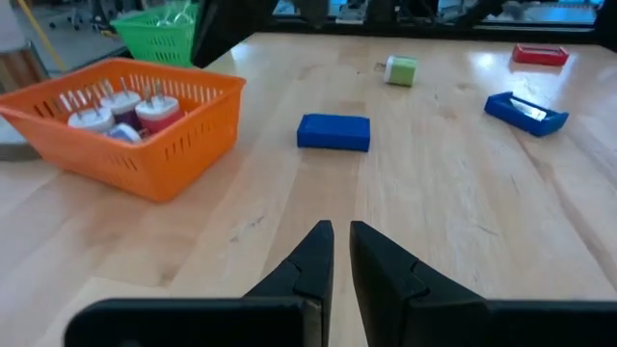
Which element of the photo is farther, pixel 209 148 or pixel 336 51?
pixel 336 51

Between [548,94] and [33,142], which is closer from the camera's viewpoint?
[33,142]

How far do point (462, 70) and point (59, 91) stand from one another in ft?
1.457

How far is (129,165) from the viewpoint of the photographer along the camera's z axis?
0.637 ft

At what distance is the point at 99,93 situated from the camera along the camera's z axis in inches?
10.70

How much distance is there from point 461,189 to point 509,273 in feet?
0.232

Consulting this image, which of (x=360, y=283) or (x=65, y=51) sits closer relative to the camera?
(x=360, y=283)

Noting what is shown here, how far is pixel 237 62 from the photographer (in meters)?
0.451

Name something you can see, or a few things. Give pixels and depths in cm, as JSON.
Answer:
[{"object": "blue block", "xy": [334, 132], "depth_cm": 26.1}]

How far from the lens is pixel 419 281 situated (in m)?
0.064

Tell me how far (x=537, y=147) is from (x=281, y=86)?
271 mm

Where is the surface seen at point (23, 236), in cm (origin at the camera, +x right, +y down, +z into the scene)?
(-18.0, 3.7, 19.3)

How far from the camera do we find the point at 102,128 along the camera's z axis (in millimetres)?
236

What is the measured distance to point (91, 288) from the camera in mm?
164

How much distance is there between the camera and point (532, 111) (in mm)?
292

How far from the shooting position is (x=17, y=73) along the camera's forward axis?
244mm

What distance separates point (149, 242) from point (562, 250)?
0.246 m

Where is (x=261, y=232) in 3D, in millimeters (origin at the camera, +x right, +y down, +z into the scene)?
(-31, 35, 195)
